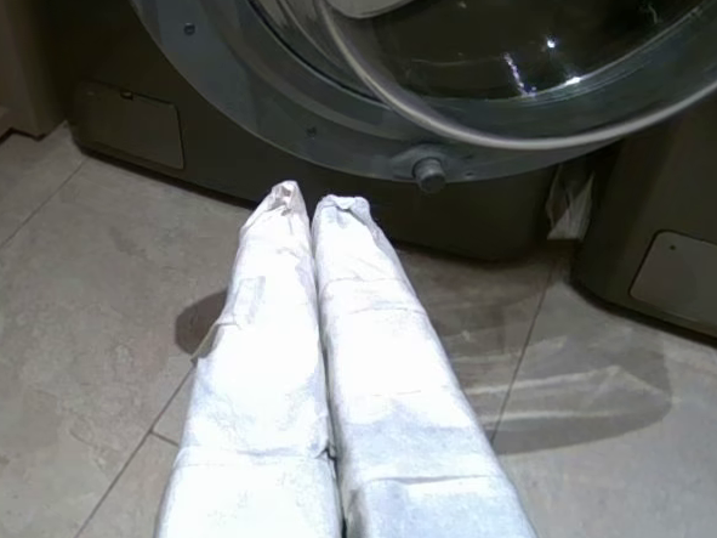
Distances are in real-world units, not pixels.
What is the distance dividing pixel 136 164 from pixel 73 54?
0.174 metres

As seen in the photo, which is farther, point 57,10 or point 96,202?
point 96,202

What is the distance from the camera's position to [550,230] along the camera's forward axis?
1.068m

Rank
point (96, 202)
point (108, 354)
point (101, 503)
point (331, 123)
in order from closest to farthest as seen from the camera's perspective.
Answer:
1. point (331, 123)
2. point (101, 503)
3. point (108, 354)
4. point (96, 202)

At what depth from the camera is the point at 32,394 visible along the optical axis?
0.853 meters

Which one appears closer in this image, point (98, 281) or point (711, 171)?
point (711, 171)

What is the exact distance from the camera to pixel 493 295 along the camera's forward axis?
999 millimetres

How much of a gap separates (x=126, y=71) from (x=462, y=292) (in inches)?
19.67

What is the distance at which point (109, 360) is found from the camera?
0.893m

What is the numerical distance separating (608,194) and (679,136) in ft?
0.383

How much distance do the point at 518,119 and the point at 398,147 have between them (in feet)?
0.327

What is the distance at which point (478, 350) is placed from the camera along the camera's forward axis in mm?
942

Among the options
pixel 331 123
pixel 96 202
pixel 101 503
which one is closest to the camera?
pixel 331 123

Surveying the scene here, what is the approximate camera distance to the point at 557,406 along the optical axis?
2.942 feet

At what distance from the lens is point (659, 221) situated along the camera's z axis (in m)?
0.872

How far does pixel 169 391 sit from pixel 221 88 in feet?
1.370

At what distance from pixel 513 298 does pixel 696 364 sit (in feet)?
0.682

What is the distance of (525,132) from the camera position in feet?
1.779

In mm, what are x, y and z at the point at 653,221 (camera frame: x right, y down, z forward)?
(299, -49, 875)

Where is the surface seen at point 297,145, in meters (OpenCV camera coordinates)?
(-0.049, -0.096, 0.618)

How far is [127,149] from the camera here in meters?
1.068

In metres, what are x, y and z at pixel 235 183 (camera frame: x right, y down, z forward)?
(-0.165, -0.113, 1.040)

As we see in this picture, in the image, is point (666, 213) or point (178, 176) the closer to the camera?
point (666, 213)
